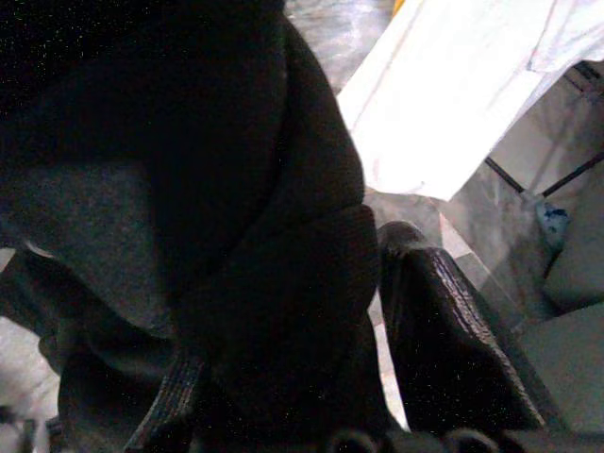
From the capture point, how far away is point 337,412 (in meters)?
0.065

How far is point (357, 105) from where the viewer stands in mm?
638

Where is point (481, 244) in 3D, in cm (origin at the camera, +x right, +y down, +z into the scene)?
(46.6, 6.1, 99.1)

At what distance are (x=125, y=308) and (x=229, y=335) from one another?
0.060ft

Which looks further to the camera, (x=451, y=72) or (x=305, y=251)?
(x=451, y=72)

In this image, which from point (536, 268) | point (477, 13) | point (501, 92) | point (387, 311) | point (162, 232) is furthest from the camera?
point (536, 268)

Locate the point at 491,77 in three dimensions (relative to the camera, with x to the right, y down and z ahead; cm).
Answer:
(30.1, -22.9, 60.7)

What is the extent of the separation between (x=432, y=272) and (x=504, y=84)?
0.679 meters

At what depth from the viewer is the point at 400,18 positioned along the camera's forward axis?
0.507 meters

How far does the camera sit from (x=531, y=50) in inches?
22.35

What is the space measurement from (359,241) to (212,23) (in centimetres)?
4.1

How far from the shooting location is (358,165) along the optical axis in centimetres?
7.1

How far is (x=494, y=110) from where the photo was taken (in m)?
0.688

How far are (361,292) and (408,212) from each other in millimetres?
942

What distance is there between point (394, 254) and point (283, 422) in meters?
0.037

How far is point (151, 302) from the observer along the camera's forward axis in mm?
61

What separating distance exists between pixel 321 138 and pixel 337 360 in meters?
0.038

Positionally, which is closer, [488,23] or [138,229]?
[138,229]

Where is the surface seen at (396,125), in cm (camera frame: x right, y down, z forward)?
(16.9, -17.3, 68.4)

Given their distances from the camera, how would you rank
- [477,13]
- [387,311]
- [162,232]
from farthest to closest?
[477,13] → [387,311] → [162,232]

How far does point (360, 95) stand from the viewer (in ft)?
2.028

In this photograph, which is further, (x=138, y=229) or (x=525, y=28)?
(x=525, y=28)

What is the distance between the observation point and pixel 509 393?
0.183 feet
